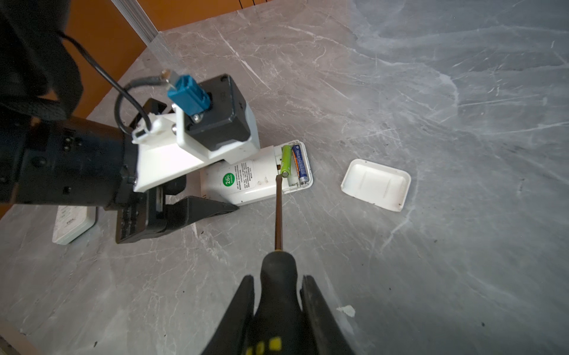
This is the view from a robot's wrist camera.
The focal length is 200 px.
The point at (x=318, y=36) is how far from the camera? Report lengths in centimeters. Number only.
36.2
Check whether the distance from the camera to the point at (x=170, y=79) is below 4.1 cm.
No.
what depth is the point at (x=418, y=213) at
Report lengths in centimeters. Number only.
17.5
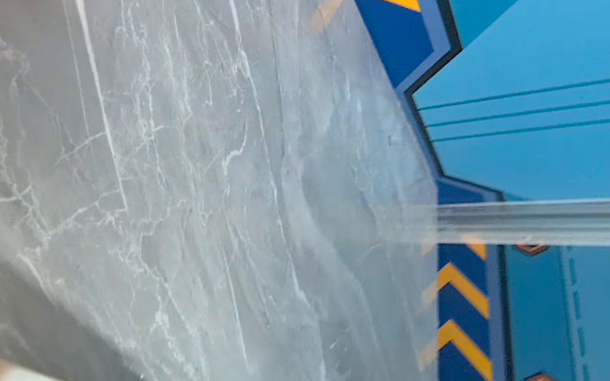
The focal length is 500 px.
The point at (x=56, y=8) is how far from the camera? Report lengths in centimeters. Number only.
16.7
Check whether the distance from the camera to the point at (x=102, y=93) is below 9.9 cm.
No.
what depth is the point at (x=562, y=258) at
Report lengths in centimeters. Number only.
84.5
